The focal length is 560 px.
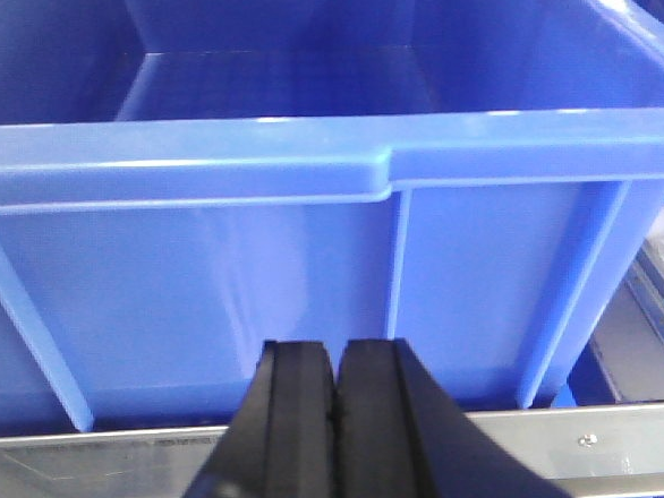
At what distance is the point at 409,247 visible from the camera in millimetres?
200

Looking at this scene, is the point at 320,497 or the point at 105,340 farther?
the point at 105,340

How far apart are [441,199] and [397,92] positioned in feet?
1.19

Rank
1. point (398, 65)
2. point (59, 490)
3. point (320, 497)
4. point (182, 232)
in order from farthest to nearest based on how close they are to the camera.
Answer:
point (398, 65) → point (59, 490) → point (182, 232) → point (320, 497)

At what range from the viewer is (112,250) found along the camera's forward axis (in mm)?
189

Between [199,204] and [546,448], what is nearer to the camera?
[199,204]

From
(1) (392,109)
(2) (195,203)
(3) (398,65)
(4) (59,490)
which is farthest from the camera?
(3) (398,65)

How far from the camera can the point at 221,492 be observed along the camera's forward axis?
73mm

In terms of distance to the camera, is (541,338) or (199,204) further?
(541,338)

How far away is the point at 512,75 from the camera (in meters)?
0.34

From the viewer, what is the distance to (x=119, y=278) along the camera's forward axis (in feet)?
0.66

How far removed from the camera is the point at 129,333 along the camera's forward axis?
8.72 inches

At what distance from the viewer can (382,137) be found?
0.533ft

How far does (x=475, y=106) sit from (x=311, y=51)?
0.24m

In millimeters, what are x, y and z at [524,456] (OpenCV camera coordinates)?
(96, 104, 288)

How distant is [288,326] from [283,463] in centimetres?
14.7

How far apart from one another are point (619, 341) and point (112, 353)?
0.865ft

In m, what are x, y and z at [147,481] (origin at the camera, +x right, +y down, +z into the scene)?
(-0.091, 0.115, 0.283)

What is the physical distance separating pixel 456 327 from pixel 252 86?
37.7 cm

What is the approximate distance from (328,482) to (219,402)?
0.632 ft

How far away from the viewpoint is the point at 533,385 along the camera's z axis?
0.28 meters

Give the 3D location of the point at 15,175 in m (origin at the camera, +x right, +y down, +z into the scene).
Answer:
(-0.086, -0.020, 0.153)

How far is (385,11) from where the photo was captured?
0.55m
